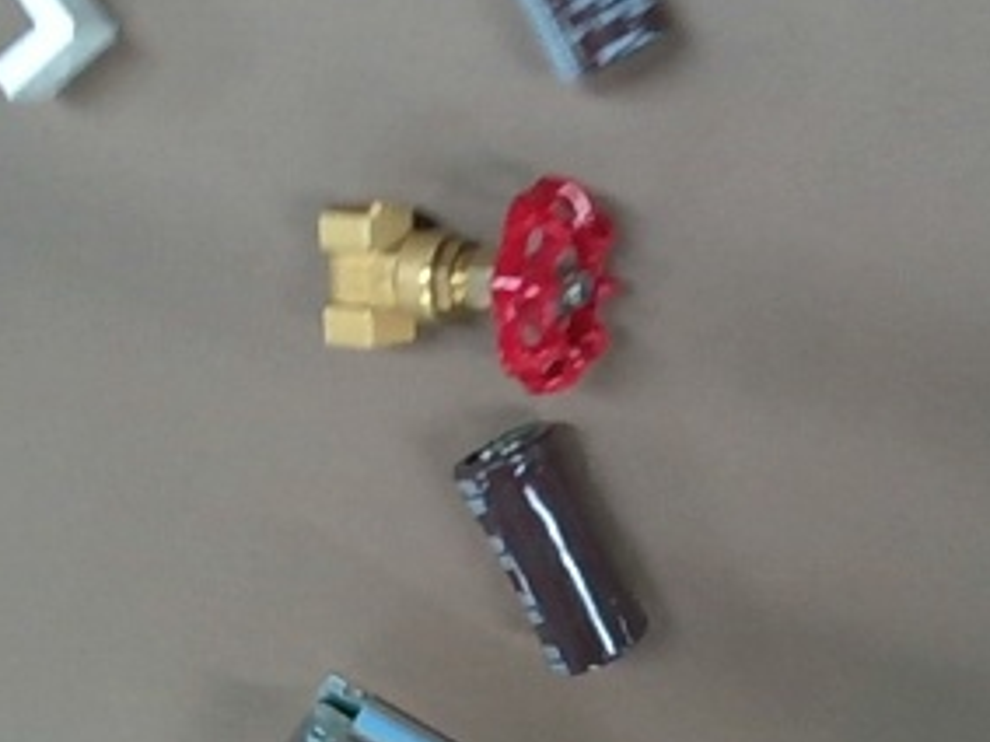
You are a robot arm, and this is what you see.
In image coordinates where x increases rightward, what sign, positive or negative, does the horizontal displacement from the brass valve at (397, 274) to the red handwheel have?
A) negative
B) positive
B
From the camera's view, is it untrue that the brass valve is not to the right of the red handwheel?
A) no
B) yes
A
